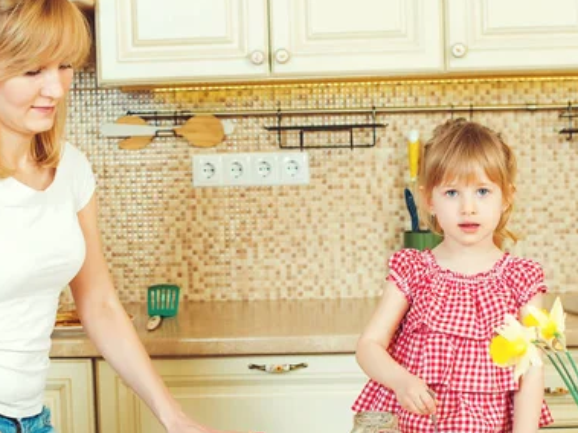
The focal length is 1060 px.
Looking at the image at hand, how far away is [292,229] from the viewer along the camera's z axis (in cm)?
296

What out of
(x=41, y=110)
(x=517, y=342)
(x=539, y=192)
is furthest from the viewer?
(x=539, y=192)

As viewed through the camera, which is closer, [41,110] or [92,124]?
[41,110]

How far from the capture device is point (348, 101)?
2.94 m

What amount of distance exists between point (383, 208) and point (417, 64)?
49 centimetres

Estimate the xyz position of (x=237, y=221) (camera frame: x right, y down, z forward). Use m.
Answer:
(-0.14, 0.01, 2.96)

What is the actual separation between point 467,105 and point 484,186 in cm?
121

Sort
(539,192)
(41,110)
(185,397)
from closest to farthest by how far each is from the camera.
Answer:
(41,110) → (185,397) → (539,192)

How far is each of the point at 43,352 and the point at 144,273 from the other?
1366 mm

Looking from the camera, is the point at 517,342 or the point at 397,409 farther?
the point at 397,409

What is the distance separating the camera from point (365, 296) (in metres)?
2.96

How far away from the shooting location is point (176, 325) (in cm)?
259

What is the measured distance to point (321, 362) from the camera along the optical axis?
2.42 meters

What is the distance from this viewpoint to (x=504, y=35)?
8.54 ft

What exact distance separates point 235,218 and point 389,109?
20.6 inches

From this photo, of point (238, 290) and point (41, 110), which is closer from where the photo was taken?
point (41, 110)

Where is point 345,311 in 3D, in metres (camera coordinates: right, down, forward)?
(0.15, 0.25, 2.73)

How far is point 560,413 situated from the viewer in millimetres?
2453

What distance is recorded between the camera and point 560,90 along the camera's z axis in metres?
2.92

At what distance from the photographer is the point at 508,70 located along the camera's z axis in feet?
8.62

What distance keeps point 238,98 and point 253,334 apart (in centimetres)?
80

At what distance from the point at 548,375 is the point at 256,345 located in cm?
67

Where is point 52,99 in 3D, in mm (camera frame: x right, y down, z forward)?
(-341, -168, 1529)
